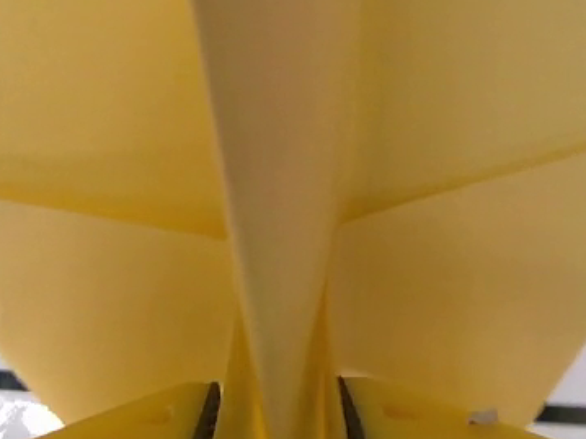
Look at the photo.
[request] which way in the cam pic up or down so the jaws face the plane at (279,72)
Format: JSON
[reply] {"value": "up"}
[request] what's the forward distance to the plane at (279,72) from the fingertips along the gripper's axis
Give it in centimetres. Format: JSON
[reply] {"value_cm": 2.3}
